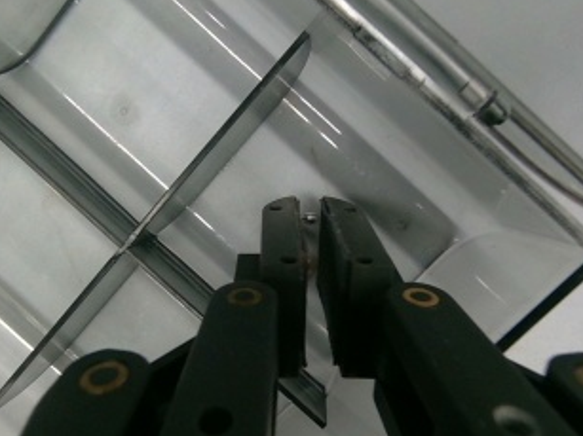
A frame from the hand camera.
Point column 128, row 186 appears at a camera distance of 11.0 cm.
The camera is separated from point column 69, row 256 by 11.4 cm.
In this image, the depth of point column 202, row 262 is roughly 11.2 cm.
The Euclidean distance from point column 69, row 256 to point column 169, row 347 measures 3.8 cm.
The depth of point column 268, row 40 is 10.4 cm.
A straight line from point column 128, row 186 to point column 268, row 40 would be 5.3 cm long.
